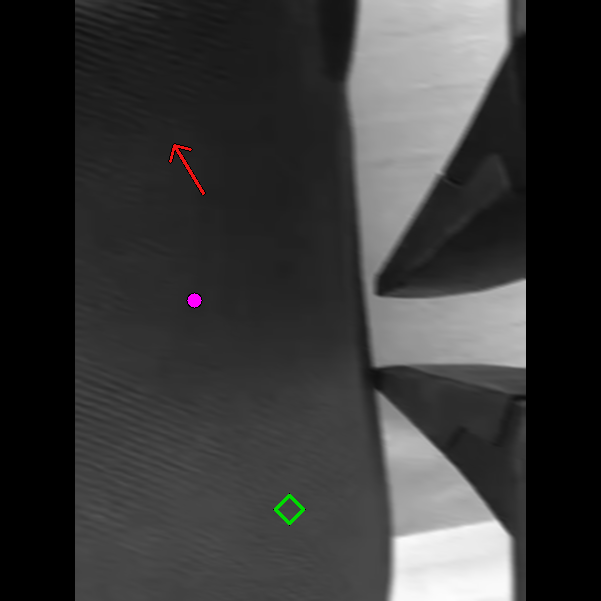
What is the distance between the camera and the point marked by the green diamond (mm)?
95
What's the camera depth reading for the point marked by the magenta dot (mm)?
96
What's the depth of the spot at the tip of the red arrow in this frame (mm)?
96
